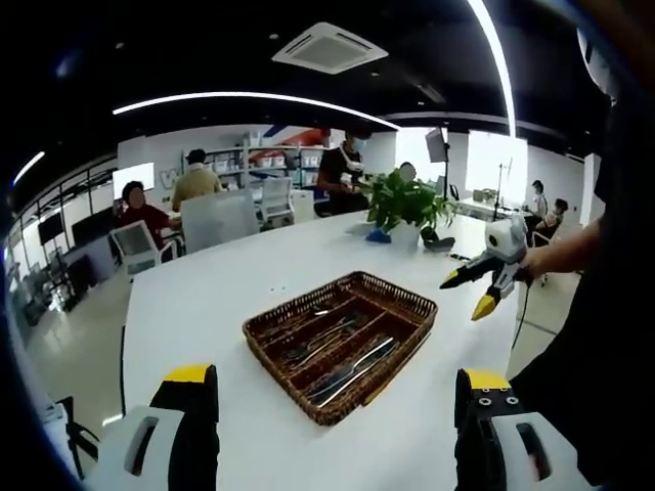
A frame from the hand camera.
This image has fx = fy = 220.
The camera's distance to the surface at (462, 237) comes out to 104.7 cm.
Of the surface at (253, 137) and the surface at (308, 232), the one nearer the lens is the surface at (308, 232).
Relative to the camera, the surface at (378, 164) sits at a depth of 539.3 cm.
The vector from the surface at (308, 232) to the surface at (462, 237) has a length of 82.6 cm.
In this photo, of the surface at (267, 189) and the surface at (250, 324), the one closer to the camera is the surface at (250, 324).
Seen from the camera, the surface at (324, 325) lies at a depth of 43.2 cm.
